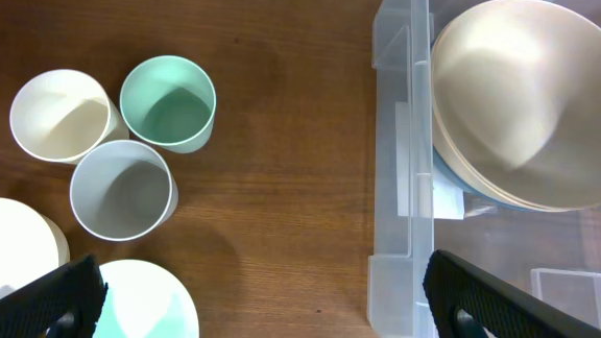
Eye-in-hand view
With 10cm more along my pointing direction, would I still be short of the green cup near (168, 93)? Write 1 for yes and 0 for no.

1

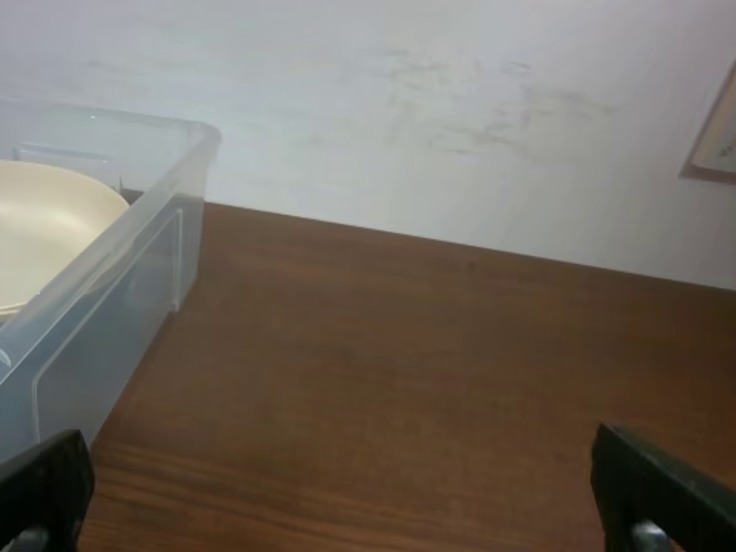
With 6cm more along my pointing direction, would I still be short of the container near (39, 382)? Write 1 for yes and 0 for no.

1

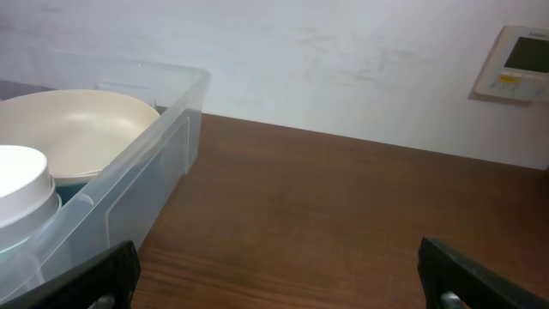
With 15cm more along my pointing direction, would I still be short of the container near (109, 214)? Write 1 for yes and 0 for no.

0

